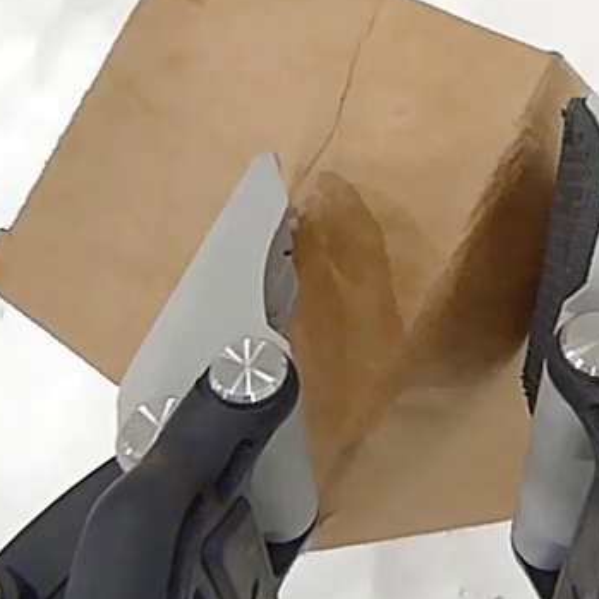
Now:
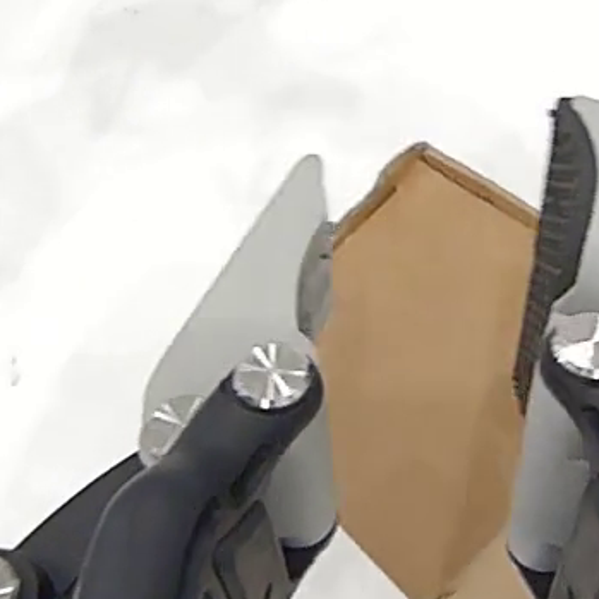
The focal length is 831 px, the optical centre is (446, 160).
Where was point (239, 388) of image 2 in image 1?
on the gripper
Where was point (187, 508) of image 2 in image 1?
on the gripper
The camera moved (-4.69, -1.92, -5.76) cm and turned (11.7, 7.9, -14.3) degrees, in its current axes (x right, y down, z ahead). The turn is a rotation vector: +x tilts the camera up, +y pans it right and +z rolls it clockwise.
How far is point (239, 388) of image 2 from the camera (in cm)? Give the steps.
In image 1: it moves with the camera, so can't triangulate
Estimated depth ≈ 8.4 cm
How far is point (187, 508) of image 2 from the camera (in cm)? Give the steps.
In image 1: it moves with the camera, so can't triangulate
Estimated depth ≈ 7.3 cm
